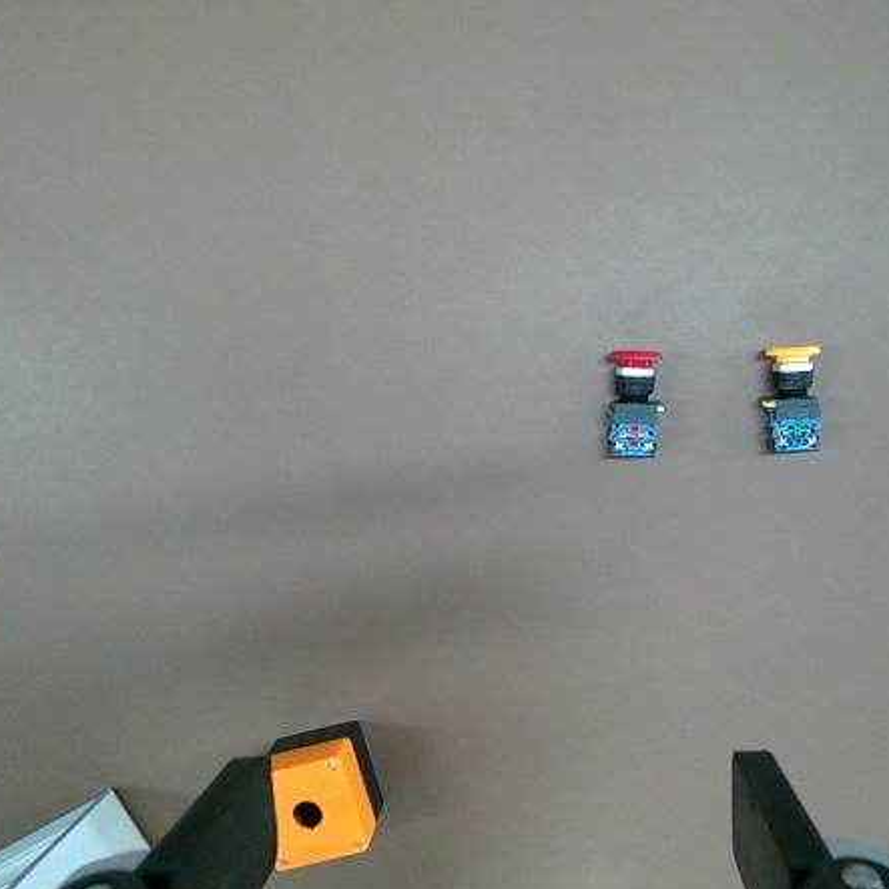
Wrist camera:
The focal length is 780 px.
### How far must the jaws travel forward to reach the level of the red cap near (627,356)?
41.3 cm

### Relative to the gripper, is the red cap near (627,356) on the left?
Nope

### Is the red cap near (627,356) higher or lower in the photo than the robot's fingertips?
Higher

